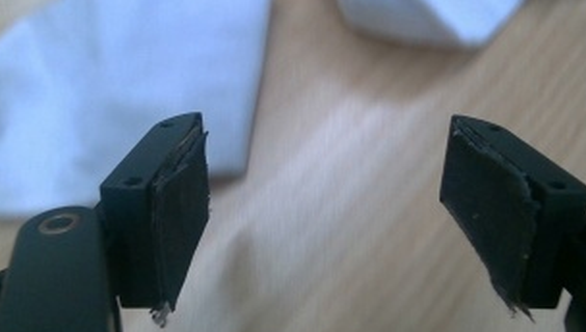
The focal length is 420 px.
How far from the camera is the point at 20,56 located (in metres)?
0.158

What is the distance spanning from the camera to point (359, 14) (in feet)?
0.569

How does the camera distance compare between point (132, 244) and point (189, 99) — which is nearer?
point (132, 244)

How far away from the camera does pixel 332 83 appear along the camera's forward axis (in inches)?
6.51

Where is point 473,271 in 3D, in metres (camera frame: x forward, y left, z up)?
(0.137, -0.059, -0.034)

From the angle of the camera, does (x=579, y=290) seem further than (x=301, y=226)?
No

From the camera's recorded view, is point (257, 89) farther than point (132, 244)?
Yes

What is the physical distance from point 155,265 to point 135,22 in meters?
0.106

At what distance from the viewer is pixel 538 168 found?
78 millimetres

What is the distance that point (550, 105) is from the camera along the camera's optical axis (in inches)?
6.34

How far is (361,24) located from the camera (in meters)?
0.174

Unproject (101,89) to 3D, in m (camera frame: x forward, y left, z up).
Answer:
(0.146, 0.067, 0.027)

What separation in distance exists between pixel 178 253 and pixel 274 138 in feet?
0.254

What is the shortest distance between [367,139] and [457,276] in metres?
0.056

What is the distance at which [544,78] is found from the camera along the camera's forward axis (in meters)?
0.166

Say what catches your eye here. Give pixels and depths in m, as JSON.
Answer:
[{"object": "folded sock", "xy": [112, 68], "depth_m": 0.146}]

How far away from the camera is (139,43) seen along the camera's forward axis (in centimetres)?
14.8
